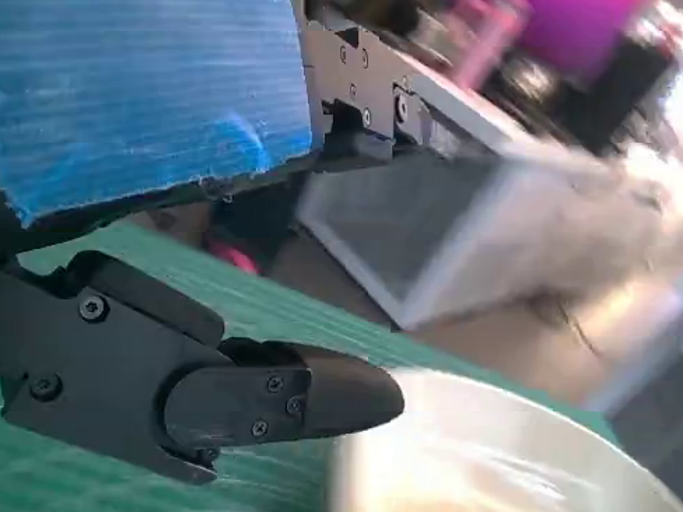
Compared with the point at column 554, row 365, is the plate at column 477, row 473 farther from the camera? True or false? false
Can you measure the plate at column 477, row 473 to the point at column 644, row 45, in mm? about 1813 millimetres
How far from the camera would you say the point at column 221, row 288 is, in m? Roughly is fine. about 0.36 metres
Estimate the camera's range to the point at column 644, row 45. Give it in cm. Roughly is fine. about 172 centimetres
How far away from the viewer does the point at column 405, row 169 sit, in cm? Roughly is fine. about 181 centimetres
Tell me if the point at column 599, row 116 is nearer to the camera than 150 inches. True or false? true
